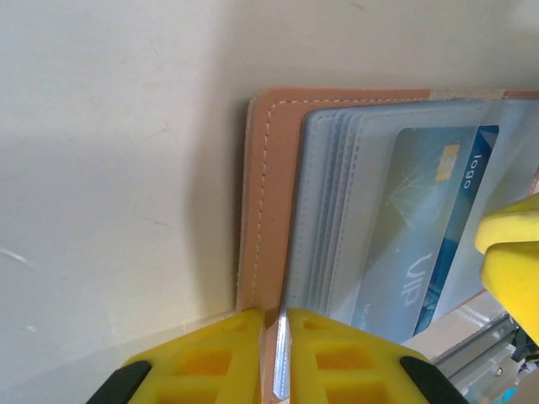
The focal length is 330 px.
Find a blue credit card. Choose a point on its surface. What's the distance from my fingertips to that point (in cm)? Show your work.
Where the fingertips would meet: at (275, 324), depth: about 9.4 cm
Blue credit card: at (487, 134), depth: about 11.5 cm
Forward = object depth - fingertip depth = 11.5 - 9.4 = 2.1 cm
Right of the fingertips: about 7.4 cm
Down from the fingertips: about -5.8 cm
Straight-line distance = sqrt(forward^2 + right^2 + down^2) = sqrt(2.1^2 + 7.4^2 + (-5.8)^2) = 9.6 cm
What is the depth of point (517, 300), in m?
0.097
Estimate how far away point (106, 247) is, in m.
0.064
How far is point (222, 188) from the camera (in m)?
0.074
